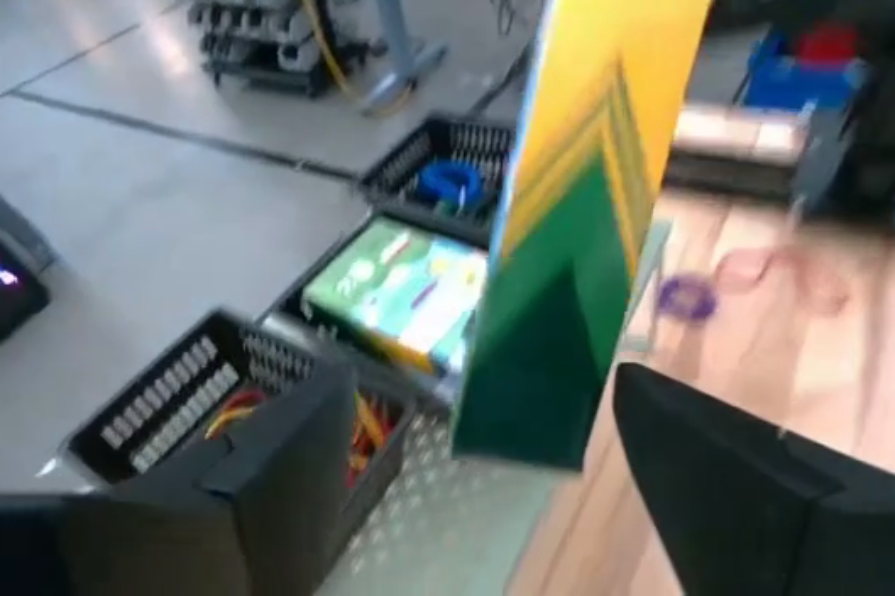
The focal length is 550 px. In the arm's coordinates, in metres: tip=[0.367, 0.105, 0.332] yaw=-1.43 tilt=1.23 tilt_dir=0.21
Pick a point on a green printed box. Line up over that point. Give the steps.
Green printed box: pixel (400, 300)
Spot straight below the gripper: (490, 391)
Error right in the picture ~ -0.053 m
Error up in the picture ~ 0.159 m
Picture right, in the arm's axes = (cos(yaw), sin(yaw)) = (cos(-1.43), sin(-1.43)) = (0.140, -0.990)
Picture up, in the arm's axes = (-sin(yaw), cos(yaw)) = (0.990, 0.140)
Move = error right * picture right + error up * picture up = -0.053 * (0.140, -0.990) + 0.159 * (0.990, 0.140) = (0.150, 0.075) m
New position = tip + move = (0.367, 0.105) + (0.150, 0.075) = (0.517, 0.180) m
Distance to move = sqrt(0.150**2 + 0.075**2) = 0.168 m
Lined up already (within 0.02 m)? 0.168 >= 0.02, so no
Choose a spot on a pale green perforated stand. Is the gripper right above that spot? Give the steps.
Pale green perforated stand: pixel (452, 512)
Spot straight below the gripper: (490, 391)
Error right in the picture ~ -0.037 m
Error up in the picture ~ 0.069 m (measured in the arm's xy plane; from this camera angle, the point appears below the landing spot)
Picture right, in the arm's axes = (cos(yaw), sin(yaw)) = (cos(-1.43), sin(-1.43)) = (0.140, -0.990)
Picture up, in the arm's axes = (-sin(yaw), cos(yaw)) = (0.990, 0.140)
Move = error right * picture right + error up * picture up = -0.037 * (0.140, -0.990) + 0.069 * (0.990, 0.140) = (0.063, 0.046) m
New position = tip + move = (0.367, 0.105) + (0.063, 0.046) = (0.430, 0.151) m
Distance to move = sqrt(0.063**2 + 0.046**2) = 0.078 m
Lined up (within 0.02 m)? 0.078 >= 0.02, so no
